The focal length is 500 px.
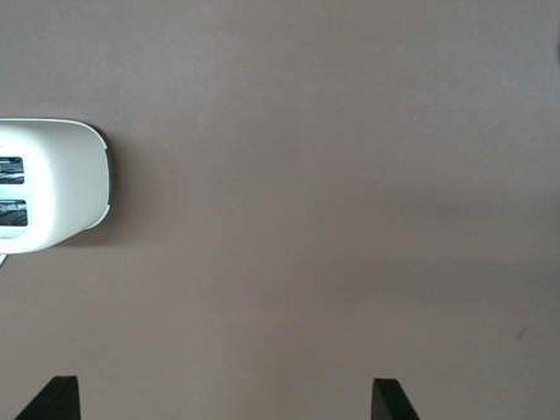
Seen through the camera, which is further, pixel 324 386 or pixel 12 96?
pixel 324 386

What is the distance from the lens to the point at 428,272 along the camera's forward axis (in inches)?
25.25

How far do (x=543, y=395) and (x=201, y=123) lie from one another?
0.57m

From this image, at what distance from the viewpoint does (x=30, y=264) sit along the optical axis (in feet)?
2.09

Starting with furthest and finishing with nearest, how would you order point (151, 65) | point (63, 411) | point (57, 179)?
point (151, 65)
point (57, 179)
point (63, 411)

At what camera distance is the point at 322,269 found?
0.64m

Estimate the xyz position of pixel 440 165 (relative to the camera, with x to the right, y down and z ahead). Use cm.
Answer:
(19.6, -5.4, 61.9)

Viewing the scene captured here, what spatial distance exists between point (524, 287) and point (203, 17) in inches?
20.60

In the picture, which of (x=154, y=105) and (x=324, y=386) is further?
(x=324, y=386)

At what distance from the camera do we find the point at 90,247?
25.00 inches

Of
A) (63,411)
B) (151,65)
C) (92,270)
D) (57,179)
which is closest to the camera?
(63,411)

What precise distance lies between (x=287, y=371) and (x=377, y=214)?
242 millimetres

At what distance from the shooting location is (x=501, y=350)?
2.163 ft

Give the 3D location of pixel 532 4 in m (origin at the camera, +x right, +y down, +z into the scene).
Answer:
(0.291, -0.237, 0.588)

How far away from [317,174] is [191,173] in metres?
0.16

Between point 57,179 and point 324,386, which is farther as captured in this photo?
point 324,386

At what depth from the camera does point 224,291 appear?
645 mm

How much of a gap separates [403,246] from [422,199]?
0.06 meters

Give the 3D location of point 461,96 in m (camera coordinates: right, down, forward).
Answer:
(0.217, -0.135, 0.605)

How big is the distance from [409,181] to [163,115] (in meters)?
0.31

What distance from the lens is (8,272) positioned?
64.0cm

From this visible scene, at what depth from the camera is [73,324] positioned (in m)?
0.65

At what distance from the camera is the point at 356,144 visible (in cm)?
61.4
